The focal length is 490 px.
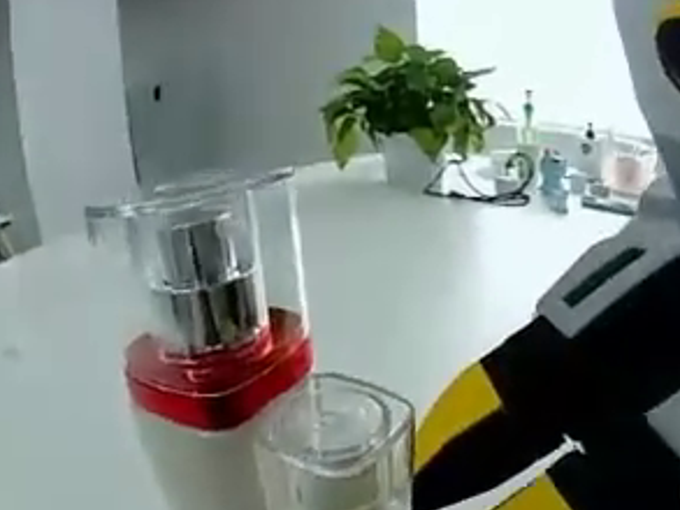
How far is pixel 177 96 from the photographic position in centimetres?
314.6

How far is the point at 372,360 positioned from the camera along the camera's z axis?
0.354 metres

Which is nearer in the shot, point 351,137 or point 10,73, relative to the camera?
point 351,137

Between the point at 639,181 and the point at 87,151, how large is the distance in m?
2.589

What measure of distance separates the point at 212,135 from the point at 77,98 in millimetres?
949

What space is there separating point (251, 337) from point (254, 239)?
2.1cm

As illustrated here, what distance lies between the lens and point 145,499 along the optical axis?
0.222m

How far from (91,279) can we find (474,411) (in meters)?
0.642

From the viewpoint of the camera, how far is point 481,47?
88.48 inches

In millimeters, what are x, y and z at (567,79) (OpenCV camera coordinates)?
(1046, -911, 2079)

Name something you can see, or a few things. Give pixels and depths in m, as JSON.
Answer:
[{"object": "taller white bottle", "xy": [214, 399], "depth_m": 0.094}, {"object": "potted plant", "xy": [402, 86], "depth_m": 1.016}, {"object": "small white bottle", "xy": [340, 487], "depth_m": 0.081}]

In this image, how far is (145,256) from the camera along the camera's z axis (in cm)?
9.8

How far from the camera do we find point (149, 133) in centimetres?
333.9

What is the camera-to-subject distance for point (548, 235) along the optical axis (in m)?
0.705

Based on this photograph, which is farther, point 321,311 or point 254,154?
point 254,154

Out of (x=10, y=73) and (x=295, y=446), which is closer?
(x=295, y=446)

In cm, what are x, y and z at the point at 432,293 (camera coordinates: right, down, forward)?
(9.1, 3.6, 48.0)

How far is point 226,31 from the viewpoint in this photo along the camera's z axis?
9.343 feet
